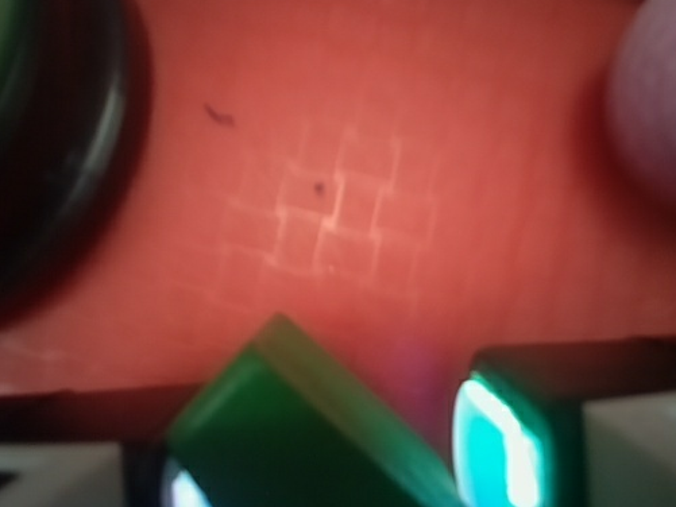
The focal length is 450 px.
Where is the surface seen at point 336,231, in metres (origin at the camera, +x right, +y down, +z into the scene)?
(0.000, -0.004, 0.077)

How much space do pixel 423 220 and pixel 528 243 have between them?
1.9cm

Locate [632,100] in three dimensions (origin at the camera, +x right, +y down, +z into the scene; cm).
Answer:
(4.3, -2.2, 6.1)

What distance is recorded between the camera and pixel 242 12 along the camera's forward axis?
81 mm

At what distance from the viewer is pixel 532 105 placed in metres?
0.08

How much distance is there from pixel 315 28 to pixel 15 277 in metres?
0.07

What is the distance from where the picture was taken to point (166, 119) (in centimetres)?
7.8

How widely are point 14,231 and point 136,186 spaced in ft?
0.07

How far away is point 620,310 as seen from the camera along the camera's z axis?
7.6 cm

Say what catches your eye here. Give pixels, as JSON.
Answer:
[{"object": "block", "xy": [311, 460]}]

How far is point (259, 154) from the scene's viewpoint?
78mm

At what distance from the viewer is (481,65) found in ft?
0.26

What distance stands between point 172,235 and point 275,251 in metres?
0.02

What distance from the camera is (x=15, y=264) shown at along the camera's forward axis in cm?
6.7

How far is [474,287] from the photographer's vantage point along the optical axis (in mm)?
76
